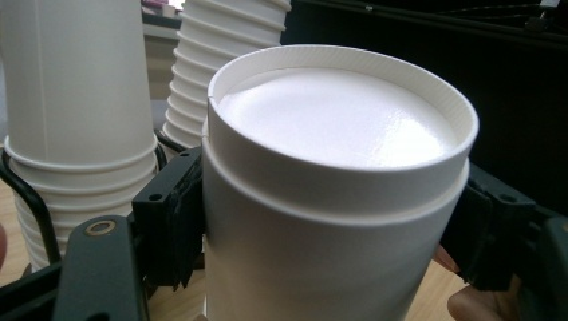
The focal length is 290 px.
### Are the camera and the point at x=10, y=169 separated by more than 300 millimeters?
no

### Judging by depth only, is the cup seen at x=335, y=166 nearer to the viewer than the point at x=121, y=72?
yes

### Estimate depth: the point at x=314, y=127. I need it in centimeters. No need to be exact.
7 centimeters, roughly.

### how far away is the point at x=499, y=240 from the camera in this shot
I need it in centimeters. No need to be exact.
Somewhere near 7 centimeters.

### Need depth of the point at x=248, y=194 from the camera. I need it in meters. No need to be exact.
I'd estimate 0.06 meters.

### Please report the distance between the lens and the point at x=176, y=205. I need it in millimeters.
It's about 73 millimeters away.

